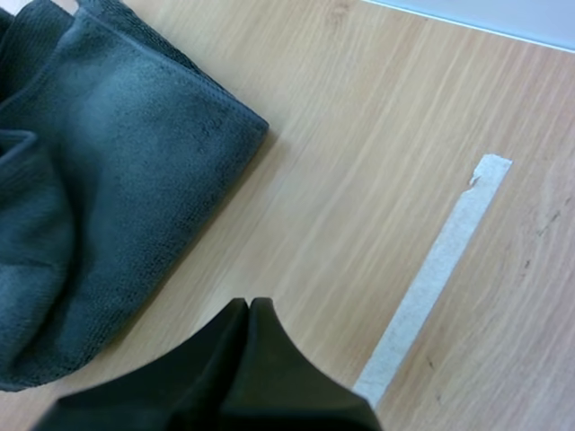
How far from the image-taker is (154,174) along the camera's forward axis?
0.649ft

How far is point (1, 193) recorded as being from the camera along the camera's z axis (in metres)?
0.17

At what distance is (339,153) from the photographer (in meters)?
0.18

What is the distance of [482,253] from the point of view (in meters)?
0.15

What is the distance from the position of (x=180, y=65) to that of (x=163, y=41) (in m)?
0.03

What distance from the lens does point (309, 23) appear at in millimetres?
204

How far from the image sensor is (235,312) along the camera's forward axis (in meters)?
0.10

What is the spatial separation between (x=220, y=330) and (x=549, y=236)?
0.14m

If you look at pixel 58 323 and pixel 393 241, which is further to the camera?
pixel 58 323

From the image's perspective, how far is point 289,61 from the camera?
0.662 feet

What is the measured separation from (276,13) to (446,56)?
105 millimetres

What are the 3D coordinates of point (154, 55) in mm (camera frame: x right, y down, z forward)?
(-83, -101, 213)

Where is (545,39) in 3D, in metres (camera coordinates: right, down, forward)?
(0.119, -0.084, 0.160)

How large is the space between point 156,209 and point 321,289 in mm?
101

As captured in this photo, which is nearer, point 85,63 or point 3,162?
point 3,162

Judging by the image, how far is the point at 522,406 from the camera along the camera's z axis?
0.439 feet

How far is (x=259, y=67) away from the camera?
207mm

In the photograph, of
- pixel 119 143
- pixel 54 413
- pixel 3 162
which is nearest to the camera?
pixel 54 413

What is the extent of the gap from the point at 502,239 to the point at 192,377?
0.14 meters

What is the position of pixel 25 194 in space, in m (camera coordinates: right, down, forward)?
(-0.137, -0.013, 0.179)

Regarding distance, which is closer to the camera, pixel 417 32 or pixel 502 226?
pixel 502 226

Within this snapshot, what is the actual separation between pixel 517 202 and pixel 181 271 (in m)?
0.17

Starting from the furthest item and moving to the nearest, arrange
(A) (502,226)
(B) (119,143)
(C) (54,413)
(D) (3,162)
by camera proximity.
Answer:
(B) (119,143)
(D) (3,162)
(A) (502,226)
(C) (54,413)
